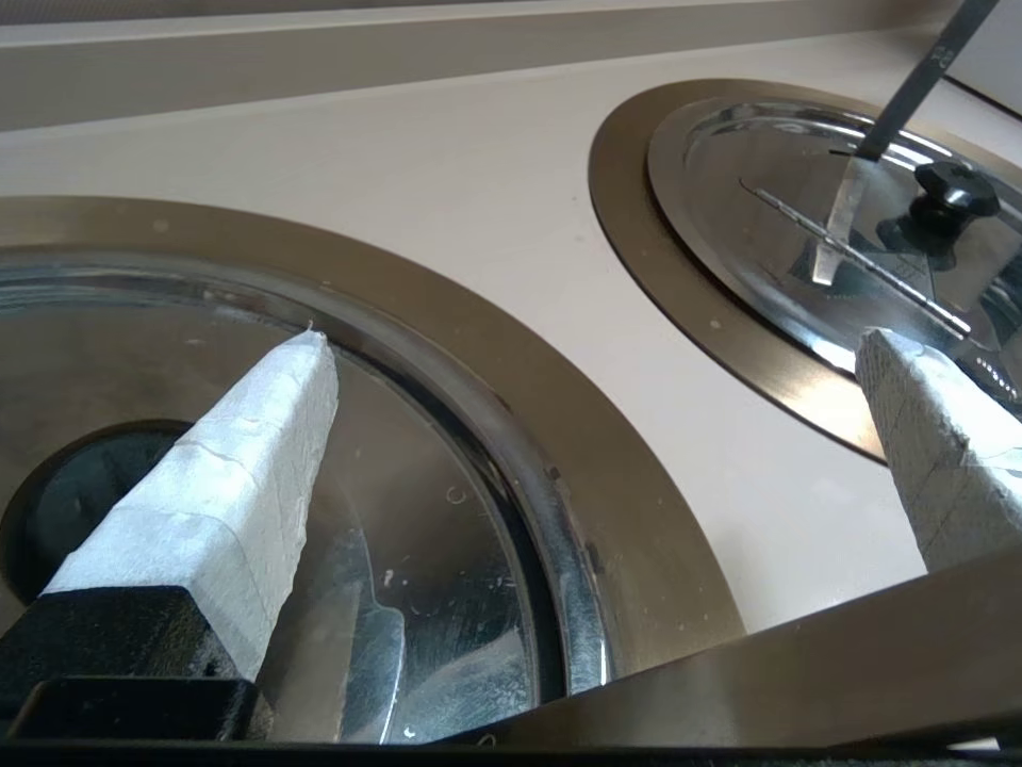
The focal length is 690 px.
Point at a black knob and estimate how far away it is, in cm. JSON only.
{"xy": [956, 200], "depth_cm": 31.0}
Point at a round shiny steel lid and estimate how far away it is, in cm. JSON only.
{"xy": [989, 283], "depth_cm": 29.8}
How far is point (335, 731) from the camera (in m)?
0.130
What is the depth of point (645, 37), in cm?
39.7
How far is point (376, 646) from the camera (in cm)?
14.2
